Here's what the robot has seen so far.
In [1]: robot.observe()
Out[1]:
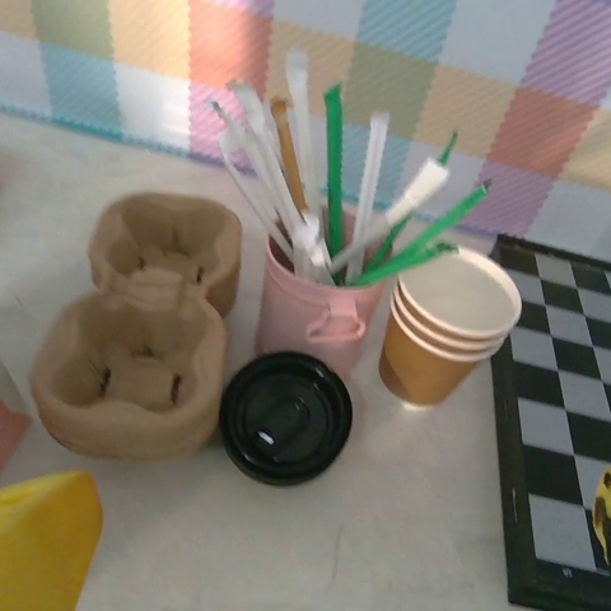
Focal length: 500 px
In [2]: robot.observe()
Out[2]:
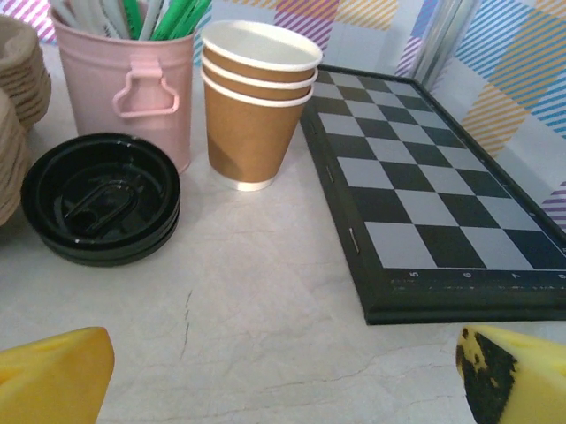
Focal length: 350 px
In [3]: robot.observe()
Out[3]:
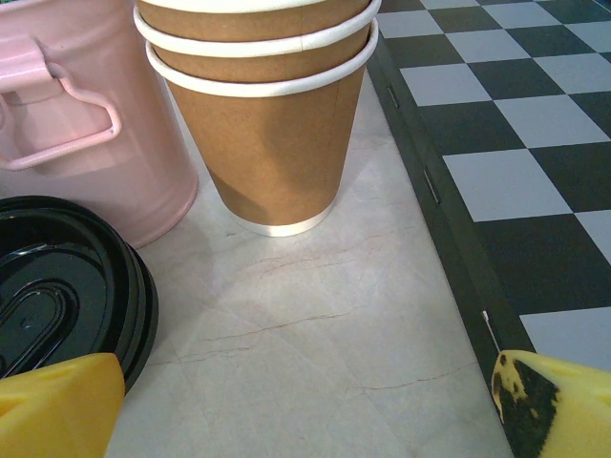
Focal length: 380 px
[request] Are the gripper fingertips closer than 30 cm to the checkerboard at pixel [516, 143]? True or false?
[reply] True
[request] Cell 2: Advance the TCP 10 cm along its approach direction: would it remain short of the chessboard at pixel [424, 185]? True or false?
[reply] True
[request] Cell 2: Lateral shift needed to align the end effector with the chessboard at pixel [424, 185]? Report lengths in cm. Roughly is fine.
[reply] Estimate: 12 cm right.
